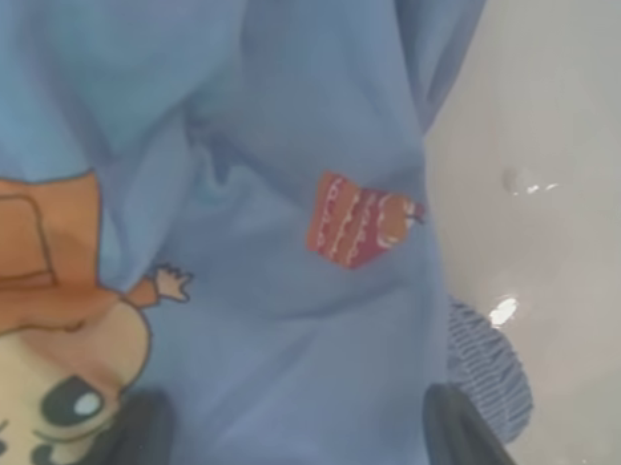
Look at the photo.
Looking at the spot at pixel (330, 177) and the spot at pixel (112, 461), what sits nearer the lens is the spot at pixel (112, 461).
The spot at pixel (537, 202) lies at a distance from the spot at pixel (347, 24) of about 7.5cm.
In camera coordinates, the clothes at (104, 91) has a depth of 10.1cm.
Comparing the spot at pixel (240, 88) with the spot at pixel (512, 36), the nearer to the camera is the spot at pixel (240, 88).
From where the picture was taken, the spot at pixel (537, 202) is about 16.5cm away.
